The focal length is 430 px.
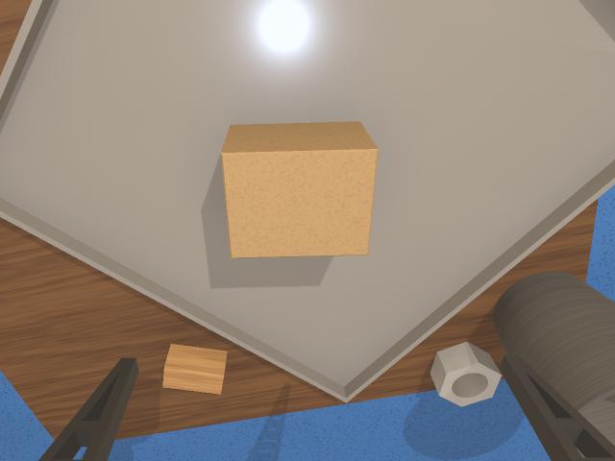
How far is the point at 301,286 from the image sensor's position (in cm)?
27.8

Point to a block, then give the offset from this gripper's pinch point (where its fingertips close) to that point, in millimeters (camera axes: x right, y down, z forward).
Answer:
(194, 369), offset (-80, 57, 165)

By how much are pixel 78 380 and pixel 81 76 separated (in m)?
0.227

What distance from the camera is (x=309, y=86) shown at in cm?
21.7

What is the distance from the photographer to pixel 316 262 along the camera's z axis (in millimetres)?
269

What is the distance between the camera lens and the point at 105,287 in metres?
0.272

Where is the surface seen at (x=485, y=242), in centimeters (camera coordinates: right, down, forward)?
(10.9, 0.7, 27.0)

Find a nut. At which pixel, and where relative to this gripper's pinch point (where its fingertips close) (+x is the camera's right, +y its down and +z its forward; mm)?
(459,365), offset (101, 55, 181)

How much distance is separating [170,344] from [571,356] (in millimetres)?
243

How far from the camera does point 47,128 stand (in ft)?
0.710

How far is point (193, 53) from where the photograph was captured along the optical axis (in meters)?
0.205

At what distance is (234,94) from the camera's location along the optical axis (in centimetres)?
21.6

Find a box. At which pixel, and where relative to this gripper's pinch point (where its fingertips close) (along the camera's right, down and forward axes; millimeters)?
[299,189], offset (-7, -56, 73)

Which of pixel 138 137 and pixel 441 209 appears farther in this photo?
pixel 441 209

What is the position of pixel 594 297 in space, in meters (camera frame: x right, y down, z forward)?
(0.164, 0.038, 0.258)

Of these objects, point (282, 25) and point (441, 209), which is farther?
point (441, 209)

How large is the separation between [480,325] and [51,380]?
12.52 inches

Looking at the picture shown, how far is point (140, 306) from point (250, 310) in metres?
0.074

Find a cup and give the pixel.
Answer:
(599, 361)

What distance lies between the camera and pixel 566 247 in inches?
11.01

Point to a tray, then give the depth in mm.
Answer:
(425,86), 221 mm
